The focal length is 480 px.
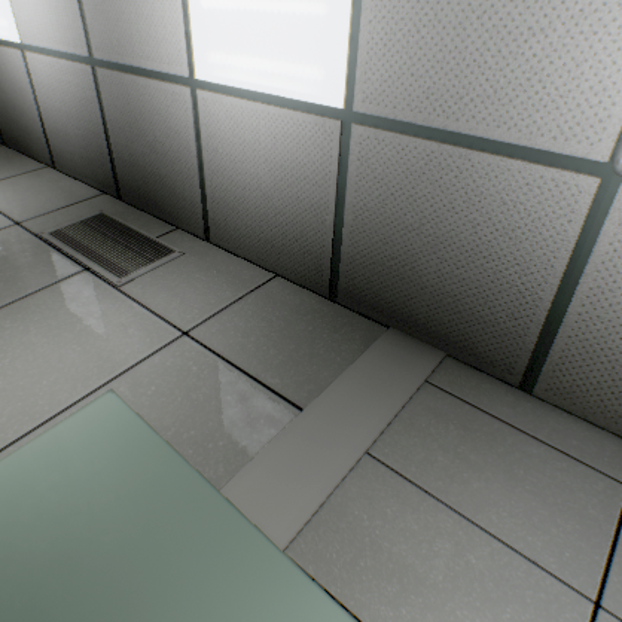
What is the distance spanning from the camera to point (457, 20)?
1.58 metres

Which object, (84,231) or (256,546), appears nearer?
(256,546)

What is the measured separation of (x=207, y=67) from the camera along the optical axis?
7.69ft

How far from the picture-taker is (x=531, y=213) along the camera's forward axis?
175cm

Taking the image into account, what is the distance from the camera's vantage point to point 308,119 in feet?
6.98

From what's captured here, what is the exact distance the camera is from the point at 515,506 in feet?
5.69

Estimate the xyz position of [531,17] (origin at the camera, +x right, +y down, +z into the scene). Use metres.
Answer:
(0.67, -0.91, 1.46)

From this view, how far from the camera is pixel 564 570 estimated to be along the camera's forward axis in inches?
62.1

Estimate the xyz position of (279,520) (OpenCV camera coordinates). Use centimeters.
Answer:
(-11, 68, 161)

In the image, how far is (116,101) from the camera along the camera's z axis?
9.72 ft

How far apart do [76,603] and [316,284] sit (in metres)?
1.77

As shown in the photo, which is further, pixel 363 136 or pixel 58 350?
pixel 58 350

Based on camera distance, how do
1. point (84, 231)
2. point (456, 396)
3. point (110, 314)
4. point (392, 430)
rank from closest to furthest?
1. point (392, 430)
2. point (456, 396)
3. point (110, 314)
4. point (84, 231)

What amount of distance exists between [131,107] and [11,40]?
5.10 ft

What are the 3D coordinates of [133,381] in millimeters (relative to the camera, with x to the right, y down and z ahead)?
(-799, 310, 2093)

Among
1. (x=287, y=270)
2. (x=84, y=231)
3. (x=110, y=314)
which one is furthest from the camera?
(x=84, y=231)

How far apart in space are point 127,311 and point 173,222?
0.96 metres

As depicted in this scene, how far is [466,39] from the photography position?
159 centimetres

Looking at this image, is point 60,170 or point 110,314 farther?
point 60,170

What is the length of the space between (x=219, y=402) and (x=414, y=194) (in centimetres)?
120

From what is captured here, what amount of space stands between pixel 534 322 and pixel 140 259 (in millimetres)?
2175

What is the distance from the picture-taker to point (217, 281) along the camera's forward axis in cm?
273

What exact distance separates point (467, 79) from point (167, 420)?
171 cm
